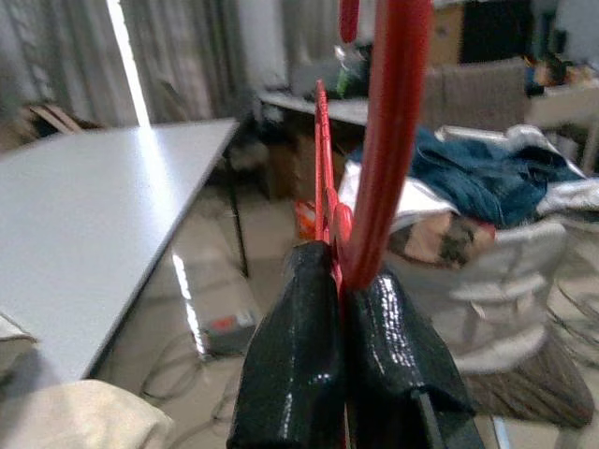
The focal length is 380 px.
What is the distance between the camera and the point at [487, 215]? From the viewpoint of this photo, the point at [487, 215] is 19.7 inches away.
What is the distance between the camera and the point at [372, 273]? From the viewpoint of this photo, the point at [372, 273] is 2.6 inches away.
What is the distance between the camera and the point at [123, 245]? From the viewpoint of this photo, the point at [123, 245] is 21.3 inches away.
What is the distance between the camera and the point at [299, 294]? From the viewpoint of this photo, the point at [299, 294] is 2.7 inches away.
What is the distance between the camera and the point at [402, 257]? From the viewpoint of this photo, the point at [402, 257] is 20.3 inches away.
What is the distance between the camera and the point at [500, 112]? From the viewpoint of this photo, the point at [500, 112] is 35.1 inches away.
